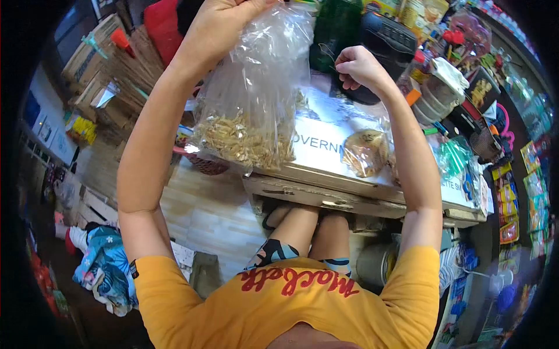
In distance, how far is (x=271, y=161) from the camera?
235 mm

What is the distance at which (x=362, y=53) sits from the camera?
0.223 m

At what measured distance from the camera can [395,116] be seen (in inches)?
9.11

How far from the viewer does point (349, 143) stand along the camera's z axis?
0.336m

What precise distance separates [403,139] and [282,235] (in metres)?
0.434

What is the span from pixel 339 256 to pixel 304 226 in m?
0.156

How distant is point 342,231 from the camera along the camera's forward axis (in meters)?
0.548

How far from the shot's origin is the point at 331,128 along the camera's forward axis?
1.156 ft

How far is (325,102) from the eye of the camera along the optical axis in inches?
15.07

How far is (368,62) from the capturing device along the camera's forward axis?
0.219 metres

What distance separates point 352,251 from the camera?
1021 mm

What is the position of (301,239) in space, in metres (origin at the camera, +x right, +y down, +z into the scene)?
(0.037, 0.208, 0.538)

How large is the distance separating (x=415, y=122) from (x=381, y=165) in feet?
0.430

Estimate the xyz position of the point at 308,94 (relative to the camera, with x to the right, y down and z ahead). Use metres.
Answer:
(0.045, -0.185, 0.388)

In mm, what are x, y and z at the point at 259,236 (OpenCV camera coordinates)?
(-175, 373, 995)
